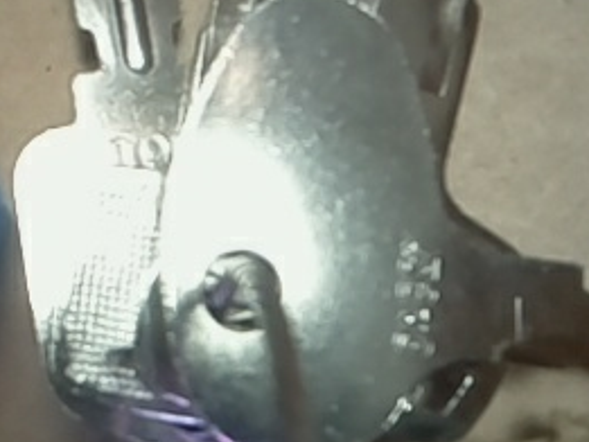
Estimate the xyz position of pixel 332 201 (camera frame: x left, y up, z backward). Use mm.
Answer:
(-3, 1, -57)

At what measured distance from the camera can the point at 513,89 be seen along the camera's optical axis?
0.067 meters

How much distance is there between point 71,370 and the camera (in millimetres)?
57

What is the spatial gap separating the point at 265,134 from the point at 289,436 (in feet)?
0.075

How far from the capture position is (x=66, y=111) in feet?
0.216

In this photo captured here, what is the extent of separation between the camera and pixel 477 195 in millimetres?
66

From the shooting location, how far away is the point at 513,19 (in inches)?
2.66

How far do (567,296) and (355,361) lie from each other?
18 mm

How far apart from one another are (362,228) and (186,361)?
17mm

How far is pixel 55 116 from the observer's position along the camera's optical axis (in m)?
0.066

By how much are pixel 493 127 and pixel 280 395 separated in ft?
0.096

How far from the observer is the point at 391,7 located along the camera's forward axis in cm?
6.6

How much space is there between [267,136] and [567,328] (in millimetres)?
28

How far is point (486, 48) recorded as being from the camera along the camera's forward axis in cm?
6.7

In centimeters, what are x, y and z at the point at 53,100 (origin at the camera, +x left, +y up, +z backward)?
(2.1, 1.1, -6.6)

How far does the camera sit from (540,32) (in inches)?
2.66

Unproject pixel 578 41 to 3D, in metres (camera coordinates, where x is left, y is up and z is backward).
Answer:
(-0.024, 0.015, -0.068)
